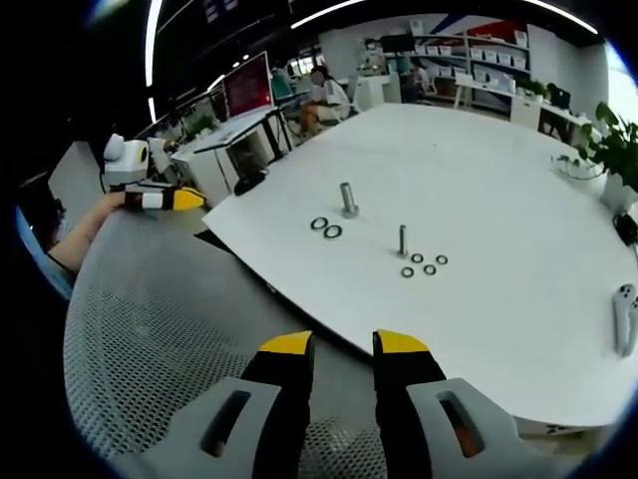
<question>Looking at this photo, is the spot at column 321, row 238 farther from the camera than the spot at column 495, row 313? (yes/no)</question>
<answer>yes</answer>
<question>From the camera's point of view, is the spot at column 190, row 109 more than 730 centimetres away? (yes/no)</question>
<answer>no</answer>
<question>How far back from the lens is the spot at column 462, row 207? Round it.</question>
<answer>36 centimetres or so.</answer>
